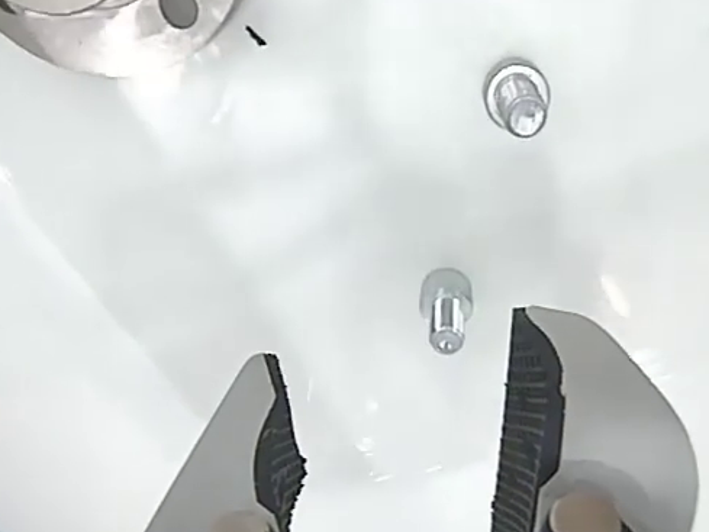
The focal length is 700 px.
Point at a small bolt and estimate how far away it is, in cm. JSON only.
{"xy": [447, 303], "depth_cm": 16.5}
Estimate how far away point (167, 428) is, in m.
0.194
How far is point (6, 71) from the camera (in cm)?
13.6
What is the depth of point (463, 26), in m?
0.133
